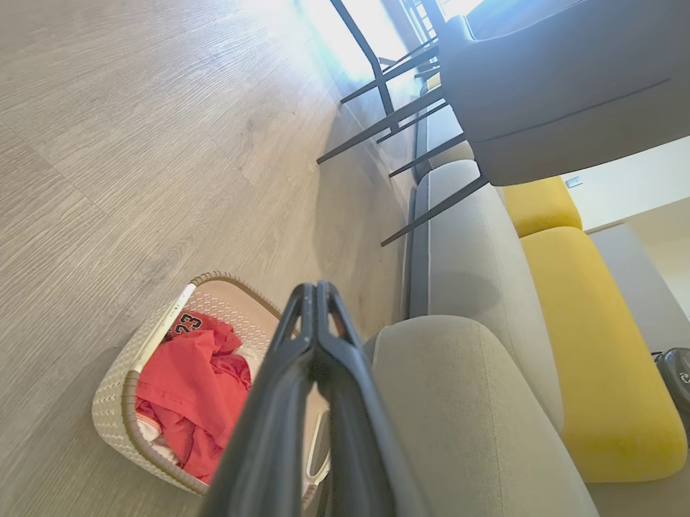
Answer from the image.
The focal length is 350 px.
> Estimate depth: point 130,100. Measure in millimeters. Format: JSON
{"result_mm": 597}
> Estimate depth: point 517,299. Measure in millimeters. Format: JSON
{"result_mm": 1102}
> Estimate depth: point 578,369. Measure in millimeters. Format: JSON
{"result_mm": 1519}
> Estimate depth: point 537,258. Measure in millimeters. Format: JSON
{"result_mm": 1935}
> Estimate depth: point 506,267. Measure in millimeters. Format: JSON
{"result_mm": 1187}
